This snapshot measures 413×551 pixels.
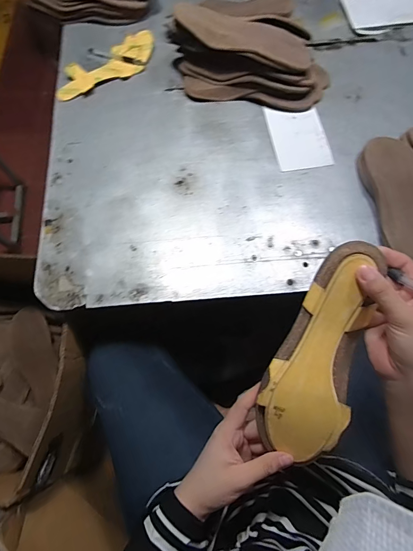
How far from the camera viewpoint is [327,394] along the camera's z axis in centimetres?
33.4

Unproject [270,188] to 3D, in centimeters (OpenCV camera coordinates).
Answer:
(11.8, -15.8, 61.6)

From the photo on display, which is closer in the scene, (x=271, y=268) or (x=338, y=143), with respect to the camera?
(x=271, y=268)

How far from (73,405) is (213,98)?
0.652 metres

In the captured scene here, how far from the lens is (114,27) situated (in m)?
0.755

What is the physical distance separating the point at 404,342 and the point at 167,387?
1.273 feet

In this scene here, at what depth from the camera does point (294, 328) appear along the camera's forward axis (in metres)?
0.346

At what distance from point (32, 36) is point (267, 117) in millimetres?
1226

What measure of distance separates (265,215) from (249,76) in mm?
277

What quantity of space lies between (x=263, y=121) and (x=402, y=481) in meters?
0.612

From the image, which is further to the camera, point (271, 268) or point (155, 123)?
point (155, 123)

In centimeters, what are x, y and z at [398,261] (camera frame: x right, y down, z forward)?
(18.6, -1.3, 32.7)

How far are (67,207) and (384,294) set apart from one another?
533 millimetres

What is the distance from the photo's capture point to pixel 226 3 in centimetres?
79.1

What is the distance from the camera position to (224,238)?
0.583 metres

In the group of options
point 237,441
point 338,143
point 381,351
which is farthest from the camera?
point 338,143

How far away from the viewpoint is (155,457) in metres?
0.511

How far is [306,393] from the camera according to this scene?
13.22 inches

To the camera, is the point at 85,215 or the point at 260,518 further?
the point at 85,215

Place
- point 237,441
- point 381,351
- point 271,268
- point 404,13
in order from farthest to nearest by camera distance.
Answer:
point 404,13, point 271,268, point 237,441, point 381,351

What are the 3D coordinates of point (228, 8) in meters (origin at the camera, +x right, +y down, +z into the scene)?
(0.051, -0.619, 0.782)

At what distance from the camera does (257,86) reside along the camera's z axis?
2.155ft

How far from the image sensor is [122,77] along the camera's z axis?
0.713m
